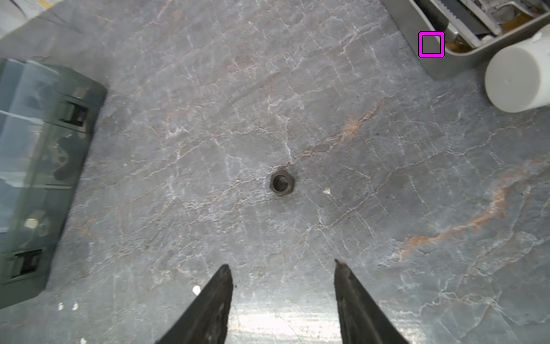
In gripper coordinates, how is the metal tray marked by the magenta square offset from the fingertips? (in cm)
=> Right 11.5 cm, up 9.7 cm, forward 10.6 cm.
